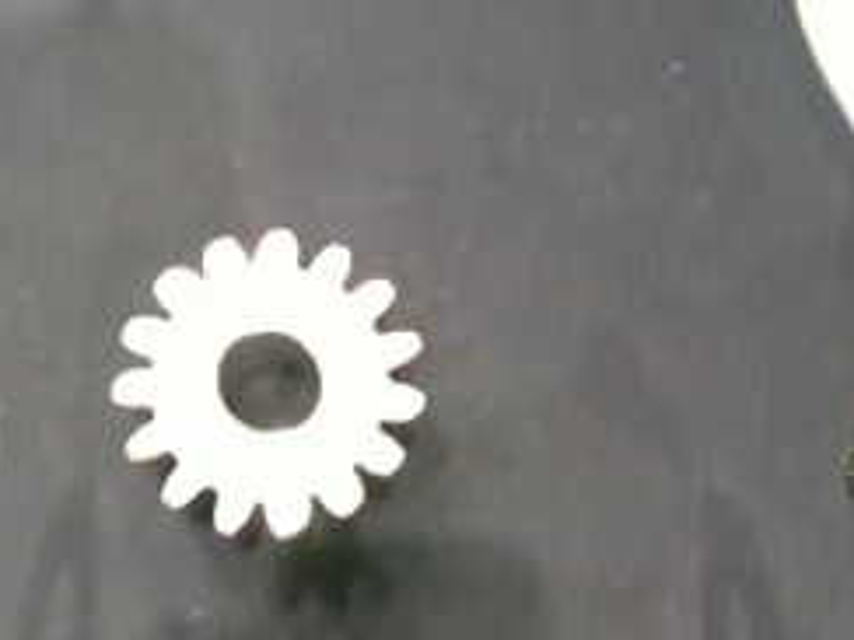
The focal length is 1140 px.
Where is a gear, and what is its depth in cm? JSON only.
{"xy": [281, 466], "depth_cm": 15.3}
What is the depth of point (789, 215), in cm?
18.5
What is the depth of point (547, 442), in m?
0.180
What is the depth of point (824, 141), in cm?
18.7
